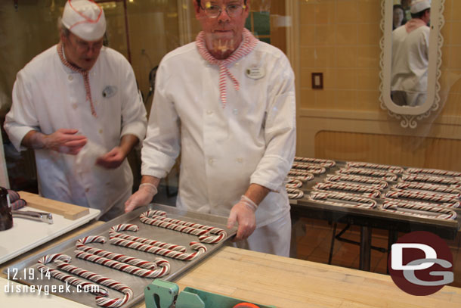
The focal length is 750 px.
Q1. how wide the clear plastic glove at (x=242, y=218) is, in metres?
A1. 0.1 m

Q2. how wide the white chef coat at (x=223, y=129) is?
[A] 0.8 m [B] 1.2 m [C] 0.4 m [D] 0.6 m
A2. D

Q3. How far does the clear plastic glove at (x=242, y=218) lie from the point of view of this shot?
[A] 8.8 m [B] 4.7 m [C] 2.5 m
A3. C

